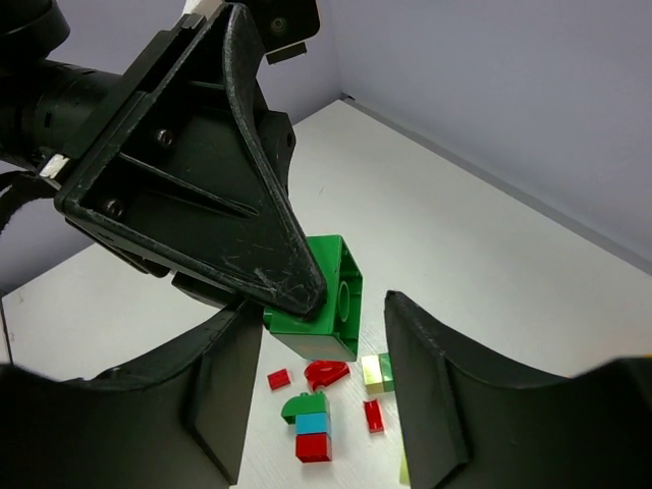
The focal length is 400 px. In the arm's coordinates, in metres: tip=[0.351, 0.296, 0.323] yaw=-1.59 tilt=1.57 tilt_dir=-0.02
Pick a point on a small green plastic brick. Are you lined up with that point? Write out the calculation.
Small green plastic brick: pixel (307, 402)
Spot straight below the gripper: (322, 299)
Error right in the image ~ -0.064 m
Error up in the image ~ 0.065 m, after correcting for the viewing angle (in raw pixels, the point is below the landing spot)
Image right, in the arm's axes = (cos(yaw), sin(yaw)) = (cos(-1.59), sin(-1.59)) = (-0.019, -1.000)
Image up, in the arm's axes = (-sin(yaw), cos(yaw)) = (1.000, -0.019)
Move = error right * image right + error up * image up = -0.064 * (-0.019, -1.000) + 0.065 * (1.000, -0.019) = (0.066, 0.063) m
New position = tip + move = (0.351, 0.296) + (0.066, 0.063) = (0.417, 0.359) m
Length of the move = sqrt(0.066**2 + 0.063**2) = 0.091 m
Lined up (within 0.02 m)? 0.091 >= 0.02, so no
